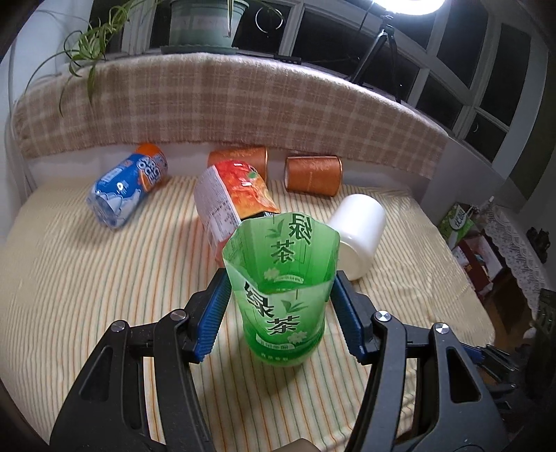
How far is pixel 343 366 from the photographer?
0.17 m

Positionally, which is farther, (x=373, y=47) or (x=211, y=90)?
(x=373, y=47)

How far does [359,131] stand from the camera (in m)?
0.33

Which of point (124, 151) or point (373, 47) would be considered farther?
point (373, 47)

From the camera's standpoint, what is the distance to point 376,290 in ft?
0.80

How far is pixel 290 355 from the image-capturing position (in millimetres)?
124

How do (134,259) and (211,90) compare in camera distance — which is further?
(211,90)

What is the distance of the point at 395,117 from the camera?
316 millimetres

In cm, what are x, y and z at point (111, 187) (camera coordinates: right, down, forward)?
(-19.4, -3.8, 19.1)

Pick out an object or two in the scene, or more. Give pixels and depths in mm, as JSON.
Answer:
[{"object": "blue cup", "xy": [127, 186], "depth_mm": 209}, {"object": "white cup", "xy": [358, 240], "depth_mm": 203}, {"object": "green tea cup", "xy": [283, 299], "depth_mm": 86}, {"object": "orange-red cup", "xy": [232, 198], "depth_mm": 191}, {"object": "checked blanket", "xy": [226, 104], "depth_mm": 257}]

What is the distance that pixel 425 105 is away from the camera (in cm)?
108.5

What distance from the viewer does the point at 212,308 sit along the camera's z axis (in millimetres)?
86

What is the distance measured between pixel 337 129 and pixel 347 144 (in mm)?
39

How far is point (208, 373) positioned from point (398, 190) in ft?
1.66

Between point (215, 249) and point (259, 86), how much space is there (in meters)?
0.22

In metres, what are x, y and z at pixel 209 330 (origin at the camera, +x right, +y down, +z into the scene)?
(-0.029, 0.047, 0.079)

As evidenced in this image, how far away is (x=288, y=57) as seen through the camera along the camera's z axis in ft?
1.34

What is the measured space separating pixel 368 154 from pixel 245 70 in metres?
0.26
